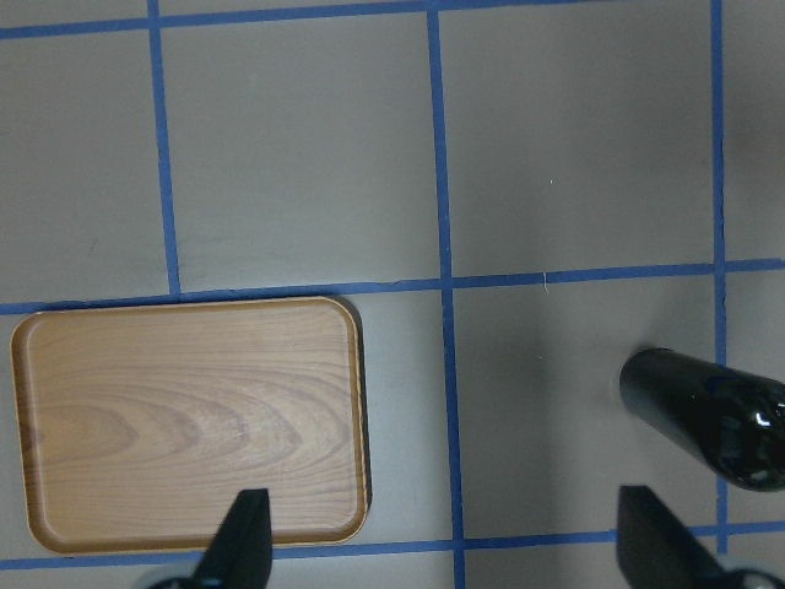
[INFO] the wooden tray located at (164, 410) lateral displacement from the jaws: Left by 22 centimeters
[INFO] remaining TCP advance to the wooden tray located at (164, 410): 35 centimeters
